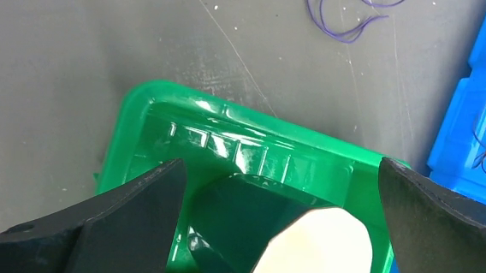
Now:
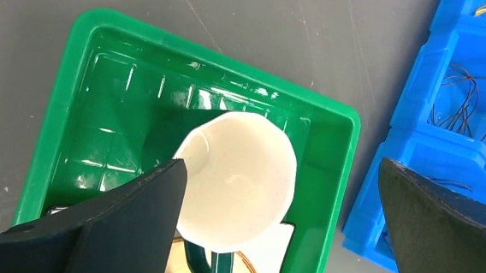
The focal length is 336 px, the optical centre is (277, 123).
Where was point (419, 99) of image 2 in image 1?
[464, 142]
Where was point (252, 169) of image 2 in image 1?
[327, 266]
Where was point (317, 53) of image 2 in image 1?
[361, 95]
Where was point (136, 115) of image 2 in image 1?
hidden
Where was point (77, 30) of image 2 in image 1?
[130, 108]
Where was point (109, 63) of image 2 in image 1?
[151, 123]
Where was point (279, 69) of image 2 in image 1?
[324, 115]
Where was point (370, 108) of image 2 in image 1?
[410, 148]
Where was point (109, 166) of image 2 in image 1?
hidden
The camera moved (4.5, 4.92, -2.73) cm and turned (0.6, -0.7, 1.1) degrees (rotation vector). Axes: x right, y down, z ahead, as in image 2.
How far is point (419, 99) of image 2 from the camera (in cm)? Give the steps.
Match in image 1: (464, 142)
Lens distortion: small
Corrected for the turn = (464, 142) rotated by (-0.6, 0.7, -1.1) degrees = (470, 142)
Shift in x = 470 - 419 = 51 px
Pixels from centre = 470 - 277 = 193 px
Depth = (focal length × move right - pixels from centre × move ahead) / shift = (336 × 4.5 - 193 × (-2.73)) / 51 = (1512 - (-526.89)) / 51 = 2038.89 / 51 = 40.0 cm
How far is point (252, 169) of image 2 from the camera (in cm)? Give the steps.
Match in image 1: (327, 266)
Lens distortion: small
Corrected for the turn = (327, 266) rotated by (-0.6, 0.7, -1.1) degrees = (334, 269)
Shift in y = 269 - 169 = 100 px
Pixels from centre = 269 - 123 = 146 px
Depth = (focal length × move down - pixels from centre × move ahead) / shift = (336 × 4.92 - 146 × (-2.73)) / 100 = (1653.12 - (-398.58)) / 100 = 2051.7 / 100 = 20.5 cm
